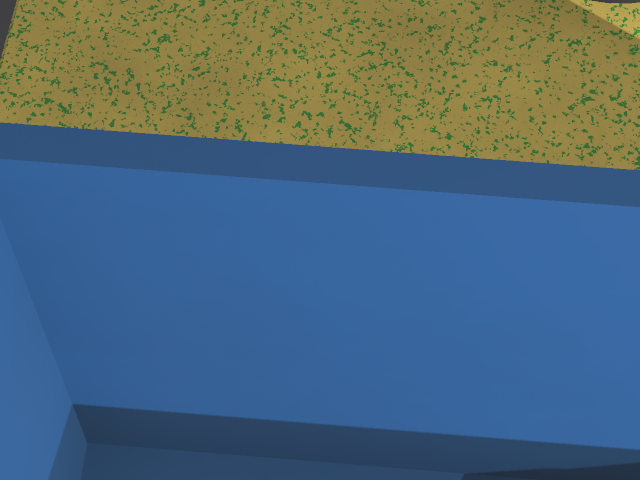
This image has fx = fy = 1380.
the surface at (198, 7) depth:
67.5cm
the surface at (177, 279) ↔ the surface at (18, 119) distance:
24.6cm
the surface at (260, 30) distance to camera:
66.8cm
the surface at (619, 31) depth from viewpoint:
67.0cm
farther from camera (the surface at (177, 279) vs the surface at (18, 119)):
the surface at (18, 119)
